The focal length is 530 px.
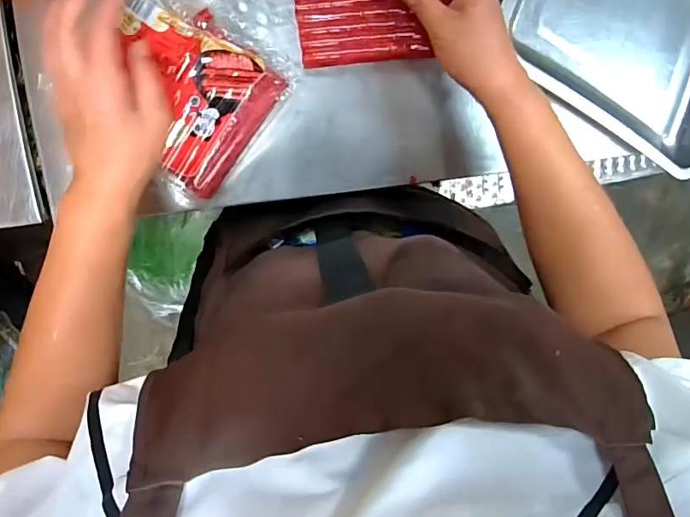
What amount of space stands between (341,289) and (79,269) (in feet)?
0.578

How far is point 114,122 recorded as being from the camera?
0.991ft

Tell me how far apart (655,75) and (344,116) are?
0.346 meters

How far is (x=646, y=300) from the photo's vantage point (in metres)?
0.341

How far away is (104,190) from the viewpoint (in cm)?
31.7

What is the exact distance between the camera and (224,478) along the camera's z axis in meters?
0.211

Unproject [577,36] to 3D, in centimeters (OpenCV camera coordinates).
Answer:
(23.4, -20.0, 44.3)

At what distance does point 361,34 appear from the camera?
0.389 m

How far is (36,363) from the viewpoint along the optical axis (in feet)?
1.030

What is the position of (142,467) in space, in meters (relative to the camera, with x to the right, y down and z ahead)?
(-0.085, 0.096, 0.209)

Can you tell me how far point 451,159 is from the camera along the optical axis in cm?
58.0

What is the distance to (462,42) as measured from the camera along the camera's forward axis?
13.58 inches

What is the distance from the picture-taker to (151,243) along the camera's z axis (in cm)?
96.9

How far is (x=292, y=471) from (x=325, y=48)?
0.313m

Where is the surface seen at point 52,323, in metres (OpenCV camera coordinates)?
(-0.196, 0.049, 0.319)

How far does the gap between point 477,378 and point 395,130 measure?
290mm
